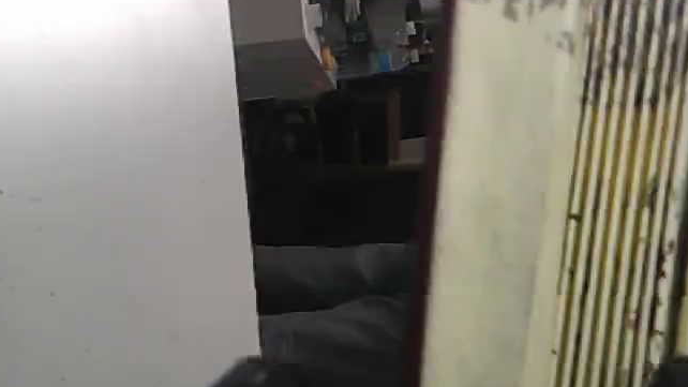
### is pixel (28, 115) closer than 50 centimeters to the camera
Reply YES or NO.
YES

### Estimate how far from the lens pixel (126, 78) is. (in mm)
380 millimeters

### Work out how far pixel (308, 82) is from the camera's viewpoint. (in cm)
276.5 centimeters

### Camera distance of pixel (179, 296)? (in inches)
16.4 inches

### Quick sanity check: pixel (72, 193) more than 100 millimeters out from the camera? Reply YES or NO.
YES

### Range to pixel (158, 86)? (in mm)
418 millimeters

